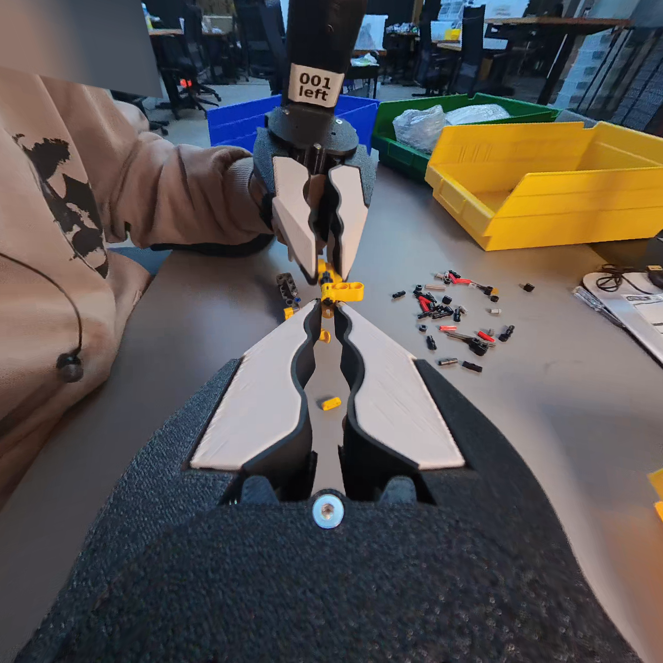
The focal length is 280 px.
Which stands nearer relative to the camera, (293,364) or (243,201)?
(293,364)

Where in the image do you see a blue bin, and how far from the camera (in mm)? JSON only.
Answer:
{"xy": [237, 122], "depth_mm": 537}

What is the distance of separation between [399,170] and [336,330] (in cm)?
58.2

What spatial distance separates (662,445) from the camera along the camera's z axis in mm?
204

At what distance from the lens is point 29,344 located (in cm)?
18.3

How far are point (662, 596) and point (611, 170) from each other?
0.379 m

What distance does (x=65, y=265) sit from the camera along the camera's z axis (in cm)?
21.4

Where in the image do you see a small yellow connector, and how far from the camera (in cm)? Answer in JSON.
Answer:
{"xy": [330, 403], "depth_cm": 21.7}

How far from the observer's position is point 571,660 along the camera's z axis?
0.120 feet

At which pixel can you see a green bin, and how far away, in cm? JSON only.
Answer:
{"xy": [405, 150], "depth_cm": 52.6}

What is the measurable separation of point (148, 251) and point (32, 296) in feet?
0.697

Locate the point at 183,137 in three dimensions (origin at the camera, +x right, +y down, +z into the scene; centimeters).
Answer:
(-167.4, -220.2, 315.4)

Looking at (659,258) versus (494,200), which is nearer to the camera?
(659,258)

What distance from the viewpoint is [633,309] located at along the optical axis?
0.284m

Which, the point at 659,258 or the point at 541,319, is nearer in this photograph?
the point at 541,319

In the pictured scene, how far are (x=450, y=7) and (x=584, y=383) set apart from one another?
6002 millimetres

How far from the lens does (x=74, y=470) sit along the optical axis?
7.42 inches

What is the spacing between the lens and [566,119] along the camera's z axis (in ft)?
10.931

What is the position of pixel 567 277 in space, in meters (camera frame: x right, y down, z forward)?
(0.290, -0.067, 0.343)

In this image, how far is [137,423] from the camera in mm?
212
